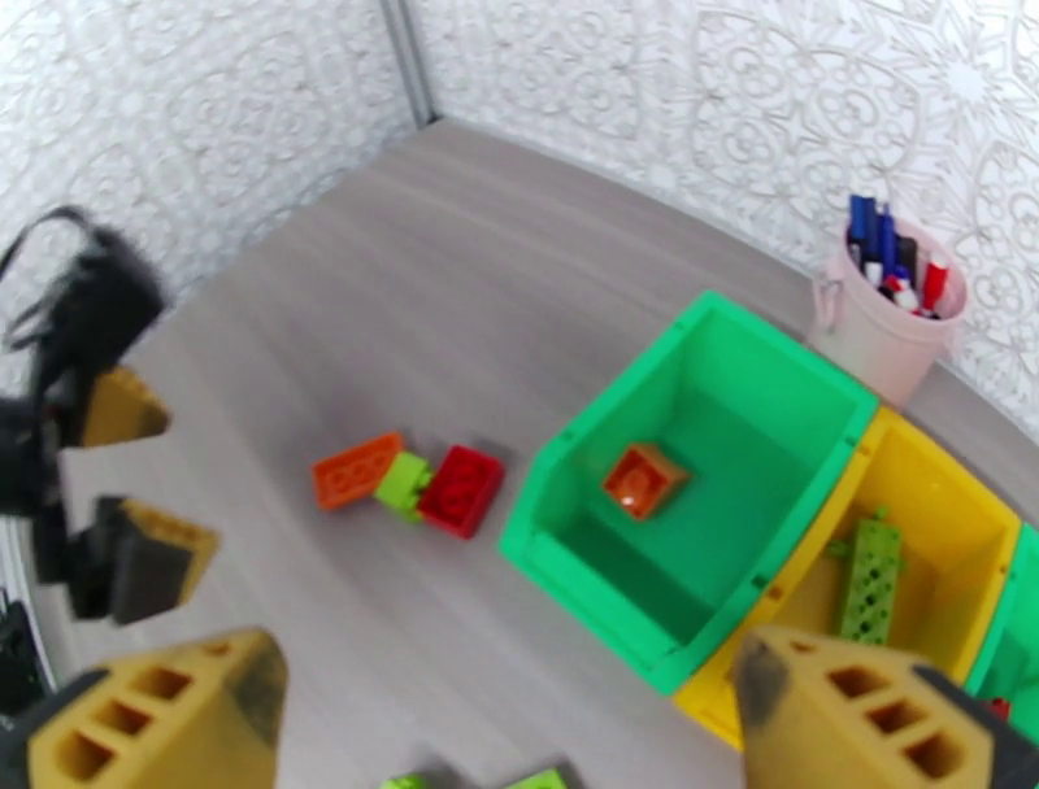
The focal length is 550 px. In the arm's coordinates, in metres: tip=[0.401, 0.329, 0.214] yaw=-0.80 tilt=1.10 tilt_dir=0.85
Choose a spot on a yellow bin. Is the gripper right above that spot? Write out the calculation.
Yellow bin: at (955, 495)
Going straight down, the gripper lands at: (580, 708)
Error right in the picture ~ 0.216 m
Error up in the picture ~ 0.068 m
Picture right, in the arm's axes = (cos(yaw), sin(yaw)) = (cos(-0.80), sin(-0.80)) = (0.697, -0.717)
Picture up, in the arm's axes = (-sin(yaw), cos(yaw)) = (0.717, 0.697)
Move = error right * picture right + error up * picture up = 0.216 * (0.697, -0.717) + 0.068 * (0.717, 0.697) = (0.199, -0.107) m
Goal = tip + move = (0.401, 0.329) + (0.199, -0.107) = (0.600, 0.222) m
Distance to move = sqrt(0.199**2 + (-0.107)**2) = 0.226 m
Lined up (within 0.02 m)? 0.226 >= 0.02, so no
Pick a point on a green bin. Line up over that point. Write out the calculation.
Green bin: at (585, 571)
Going straight down, the gripper lands at: (580, 708)
Error right in the picture ~ 0.007 m
Error up in the picture ~ 0.066 m
Picture right, in the arm's axes = (cos(yaw), sin(yaw)) = (cos(-0.80), sin(-0.80)) = (0.697, -0.717)
Picture up, in the arm's axes = (-sin(yaw), cos(yaw)) = (0.717, 0.697)
Move = error right * picture right + error up * picture up = 0.007 * (0.697, -0.717) + 0.066 * (0.717, 0.697) = (0.052, 0.041) m
Goal = tip + move = (0.401, 0.329) + (0.052, 0.041) = (0.453, 0.370) m
Distance to move = sqrt(0.052**2 + 0.041**2) = 0.066 m
Lined up before the move (within 0.02 m)? 0.066 >= 0.02, so no
